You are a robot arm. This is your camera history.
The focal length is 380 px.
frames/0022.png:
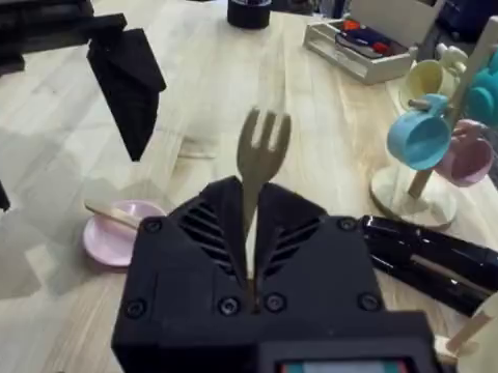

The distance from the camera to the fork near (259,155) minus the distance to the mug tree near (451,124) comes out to -0.18m.
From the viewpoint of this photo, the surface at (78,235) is 0.36m away.
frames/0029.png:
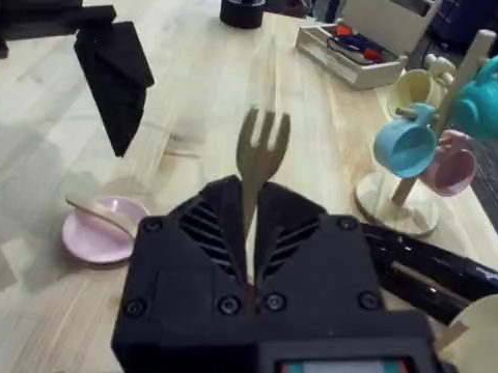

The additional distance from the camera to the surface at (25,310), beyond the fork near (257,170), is 0.11m.
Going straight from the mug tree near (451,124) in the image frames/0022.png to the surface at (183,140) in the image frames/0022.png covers 0.31m.
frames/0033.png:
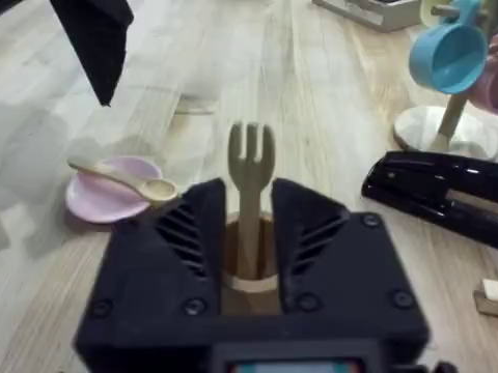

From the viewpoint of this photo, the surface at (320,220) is 0.15m away.
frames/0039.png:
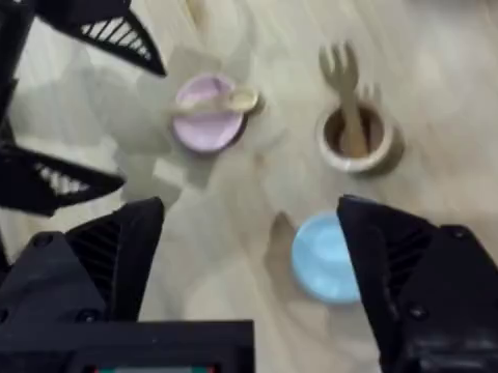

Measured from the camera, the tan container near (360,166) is 0.28m away.
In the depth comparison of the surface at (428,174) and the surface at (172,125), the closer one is the surface at (428,174).
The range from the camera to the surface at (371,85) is 0.33m.
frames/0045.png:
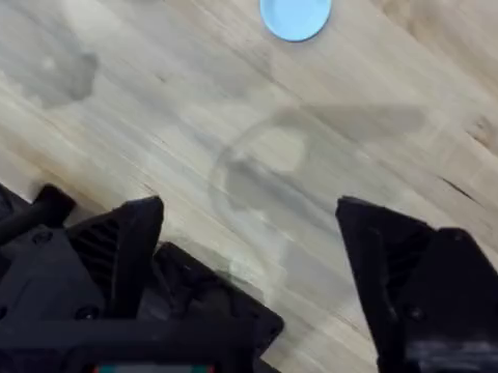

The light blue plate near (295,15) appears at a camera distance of 0.43m.
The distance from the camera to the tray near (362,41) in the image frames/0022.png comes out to 0.68m.
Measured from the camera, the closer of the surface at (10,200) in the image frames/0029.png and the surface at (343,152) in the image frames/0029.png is the surface at (10,200) in the image frames/0029.png.
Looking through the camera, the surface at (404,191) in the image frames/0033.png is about 0.31m away.
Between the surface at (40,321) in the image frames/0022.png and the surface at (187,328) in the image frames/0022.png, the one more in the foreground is the surface at (187,328) in the image frames/0022.png.
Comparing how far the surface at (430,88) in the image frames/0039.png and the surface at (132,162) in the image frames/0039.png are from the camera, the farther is the surface at (132,162) in the image frames/0039.png.
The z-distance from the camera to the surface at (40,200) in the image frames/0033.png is 0.32m.
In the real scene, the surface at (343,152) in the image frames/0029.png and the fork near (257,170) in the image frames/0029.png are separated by 0.35m, point to point.
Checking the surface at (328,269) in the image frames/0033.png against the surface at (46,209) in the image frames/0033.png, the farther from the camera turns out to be the surface at (46,209) in the image frames/0033.png.
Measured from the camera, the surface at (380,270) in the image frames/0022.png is 0.37m away.
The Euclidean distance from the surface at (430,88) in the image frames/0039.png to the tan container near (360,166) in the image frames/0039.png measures 0.10m.
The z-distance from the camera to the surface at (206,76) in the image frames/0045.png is 0.46m.
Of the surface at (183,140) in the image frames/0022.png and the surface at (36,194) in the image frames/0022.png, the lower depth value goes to the surface at (36,194) in the image frames/0022.png.
